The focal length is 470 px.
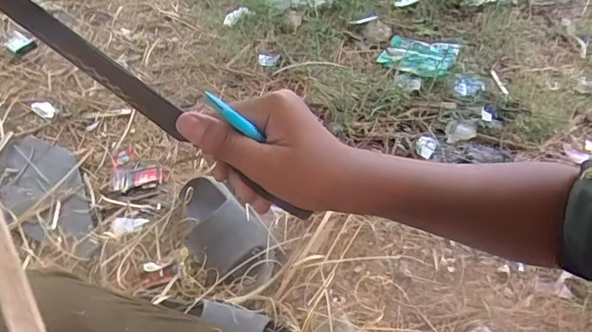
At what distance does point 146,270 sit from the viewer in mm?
825

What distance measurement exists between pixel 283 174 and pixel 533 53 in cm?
101.5

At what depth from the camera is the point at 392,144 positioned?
37.68 inches

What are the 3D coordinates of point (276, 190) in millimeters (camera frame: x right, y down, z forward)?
(-14, 17, 329)

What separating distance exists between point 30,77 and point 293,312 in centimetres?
89.3

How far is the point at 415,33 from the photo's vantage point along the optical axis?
1123mm

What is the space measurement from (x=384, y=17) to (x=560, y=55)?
42.1 cm

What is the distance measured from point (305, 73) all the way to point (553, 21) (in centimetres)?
65.6

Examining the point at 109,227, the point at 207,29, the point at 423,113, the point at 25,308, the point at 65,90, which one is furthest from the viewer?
the point at 207,29

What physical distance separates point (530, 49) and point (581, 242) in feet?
3.040

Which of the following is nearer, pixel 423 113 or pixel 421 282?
pixel 421 282

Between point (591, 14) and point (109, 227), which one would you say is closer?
point (109, 227)

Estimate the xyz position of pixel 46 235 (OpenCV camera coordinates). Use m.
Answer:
(-0.467, 0.129, 0.873)

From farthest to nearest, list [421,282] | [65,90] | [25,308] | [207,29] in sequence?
[207,29] → [65,90] → [421,282] → [25,308]

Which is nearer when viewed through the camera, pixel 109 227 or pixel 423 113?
pixel 109 227

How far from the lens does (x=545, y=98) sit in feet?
3.337

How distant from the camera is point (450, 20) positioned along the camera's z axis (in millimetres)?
1178

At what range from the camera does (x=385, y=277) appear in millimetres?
793

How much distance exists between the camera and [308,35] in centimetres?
114.2

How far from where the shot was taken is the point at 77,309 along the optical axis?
0.313 metres

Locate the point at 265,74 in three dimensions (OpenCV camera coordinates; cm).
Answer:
(-7.1, -21.4, 110.6)

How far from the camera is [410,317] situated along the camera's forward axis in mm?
754

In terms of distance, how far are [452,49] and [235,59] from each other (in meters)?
0.508
